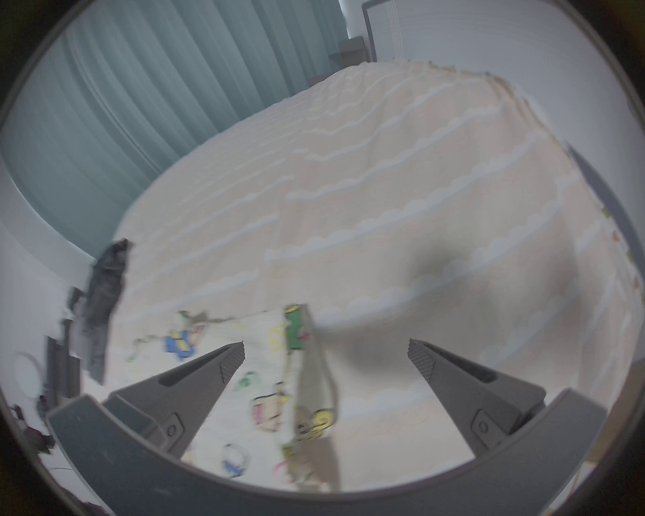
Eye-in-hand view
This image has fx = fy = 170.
Query: Find the depth of the spot at pixel (313, 406).
1) 41 cm
2) 5 cm
3) 10 cm
4) 20 cm
Result: 3)
Query: Guess how far the spot at pixel (355, 261) is from the lens.
1) 16 cm
2) 29 cm
Result: 1)
Query: Looking at this photo, what's the depth of the spot at pixel (314, 307)?
1) 15 cm
2) 9 cm
Result: 1)
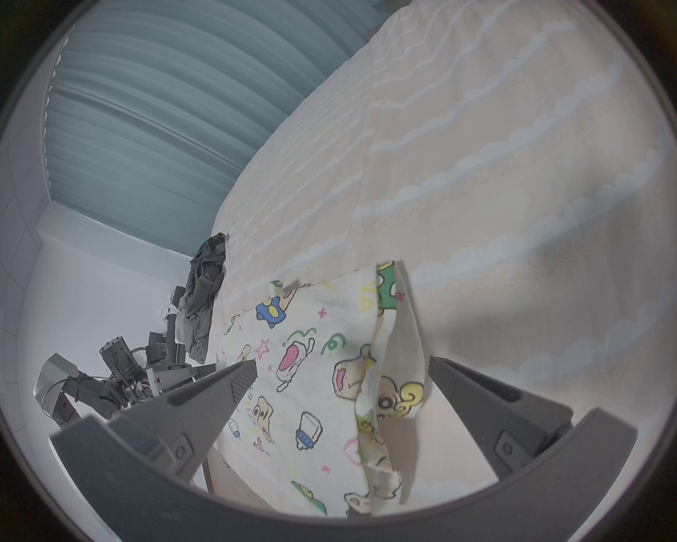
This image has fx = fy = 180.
Query: Find the depth of the spot at pixel (422, 179).
1) 7 cm
2) 15 cm
3) 30 cm
4) 63 cm
Result: 2)
Query: Guess how far the spot at pixel (410, 190) is from the lens.
1) 23 cm
2) 15 cm
Result: 2)
Query: Looking at this photo, what's the depth of the spot at pixel (319, 400)?
1) 2 cm
2) 6 cm
3) 11 cm
4) 4 cm
Result: 3)
